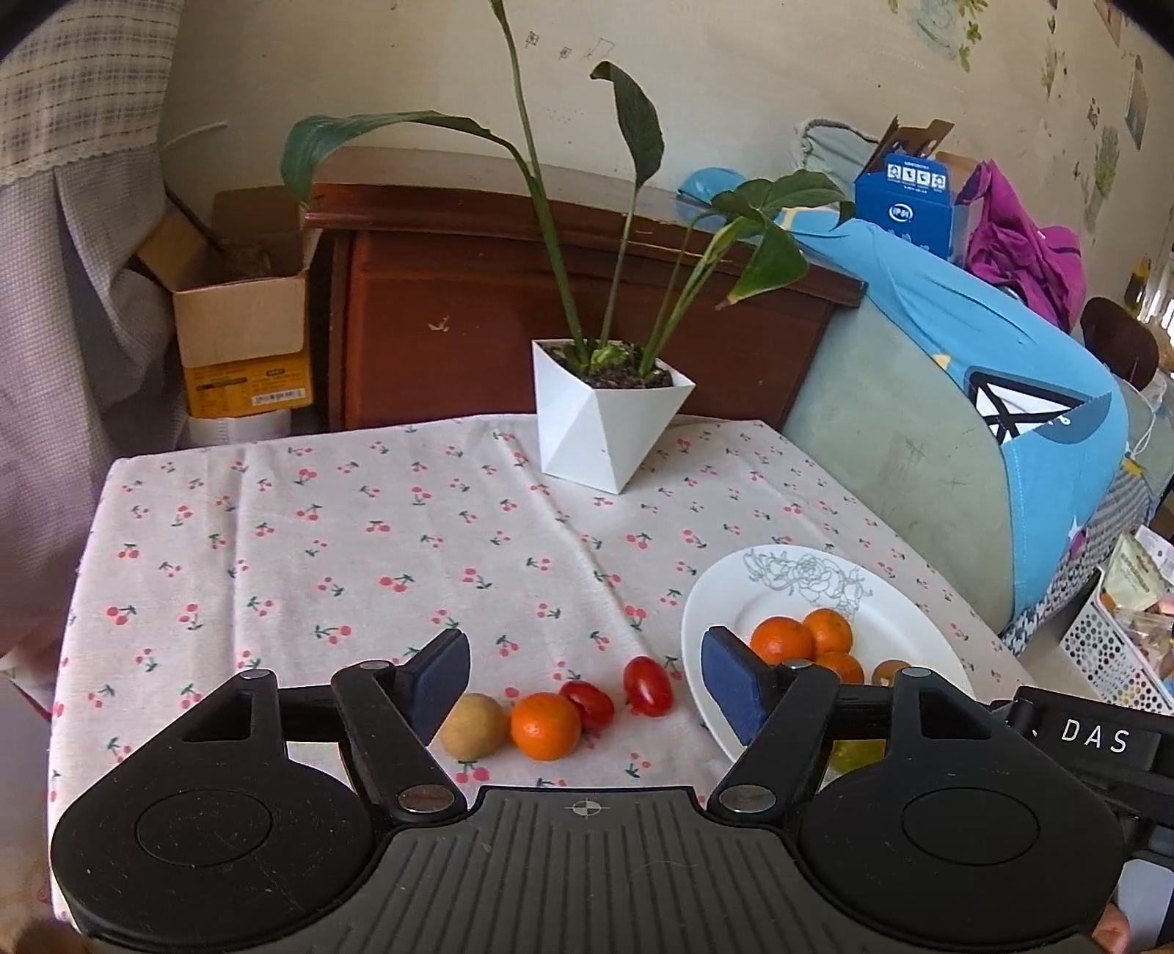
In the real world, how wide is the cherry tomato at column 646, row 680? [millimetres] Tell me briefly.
About 21 mm, judging by the image.
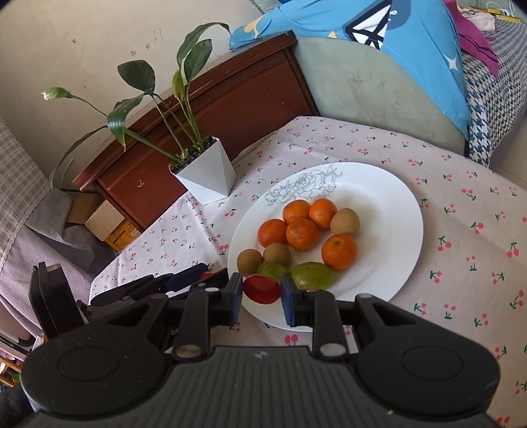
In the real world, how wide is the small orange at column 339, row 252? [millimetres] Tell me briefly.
About 31 mm, judging by the image.
